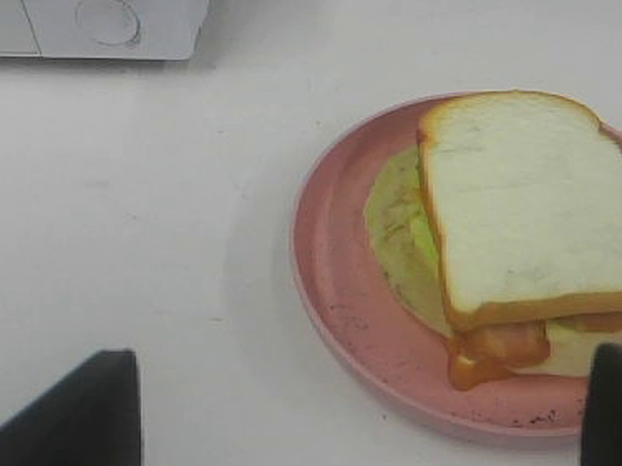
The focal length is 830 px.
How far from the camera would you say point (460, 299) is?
1.178ft

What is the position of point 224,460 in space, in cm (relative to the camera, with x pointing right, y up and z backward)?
(-3.8, -10.0, -37.5)

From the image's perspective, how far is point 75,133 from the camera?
50.3cm

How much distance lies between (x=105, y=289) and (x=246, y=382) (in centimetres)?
9.2

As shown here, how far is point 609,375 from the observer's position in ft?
0.36

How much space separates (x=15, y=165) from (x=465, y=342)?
28.1 centimetres

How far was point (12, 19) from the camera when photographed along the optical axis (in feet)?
1.64

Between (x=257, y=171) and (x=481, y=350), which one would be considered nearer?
(x=481, y=350)

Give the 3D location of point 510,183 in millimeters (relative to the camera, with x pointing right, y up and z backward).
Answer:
(97, 24, -399)

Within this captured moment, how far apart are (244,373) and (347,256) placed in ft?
0.26

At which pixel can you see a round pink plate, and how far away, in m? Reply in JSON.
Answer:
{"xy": [337, 266], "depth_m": 0.427}

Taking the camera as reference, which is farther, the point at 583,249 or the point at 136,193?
the point at 136,193

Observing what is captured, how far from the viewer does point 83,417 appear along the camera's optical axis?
0.325ft

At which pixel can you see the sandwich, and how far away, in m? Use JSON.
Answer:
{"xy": [543, 214], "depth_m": 0.388}

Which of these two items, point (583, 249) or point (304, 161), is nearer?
point (583, 249)

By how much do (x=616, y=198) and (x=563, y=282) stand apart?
6.2cm

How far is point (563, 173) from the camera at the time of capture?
0.40 m

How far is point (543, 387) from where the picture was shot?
37.8cm

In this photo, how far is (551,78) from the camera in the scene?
524mm
